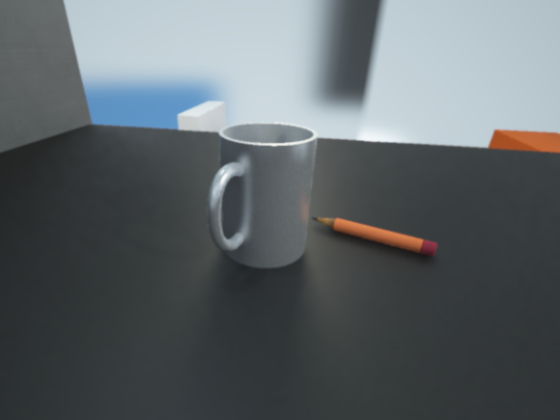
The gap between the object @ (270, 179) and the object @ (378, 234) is 1.2 inches.
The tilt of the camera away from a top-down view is 64 degrees.
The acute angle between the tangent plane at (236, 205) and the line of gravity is 0 degrees.
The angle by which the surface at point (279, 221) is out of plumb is 0 degrees.
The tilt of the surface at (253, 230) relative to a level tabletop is 90 degrees.
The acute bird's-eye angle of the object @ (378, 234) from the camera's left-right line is 26 degrees.
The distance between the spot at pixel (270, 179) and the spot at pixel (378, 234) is 5.7 inches.
